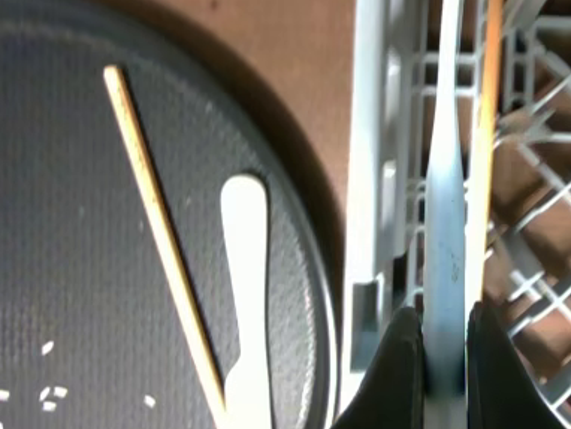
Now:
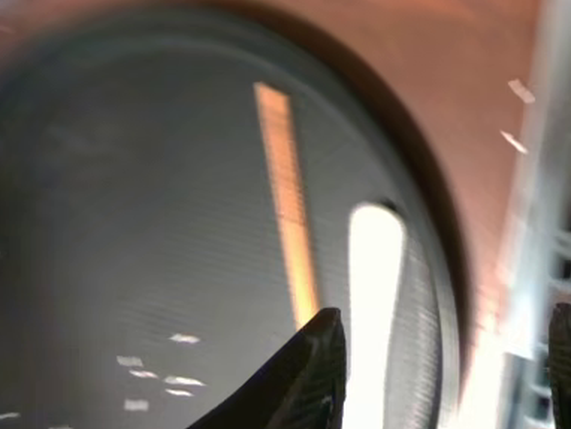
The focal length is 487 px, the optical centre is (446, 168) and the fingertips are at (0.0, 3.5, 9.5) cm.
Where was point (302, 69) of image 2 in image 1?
[145, 45]
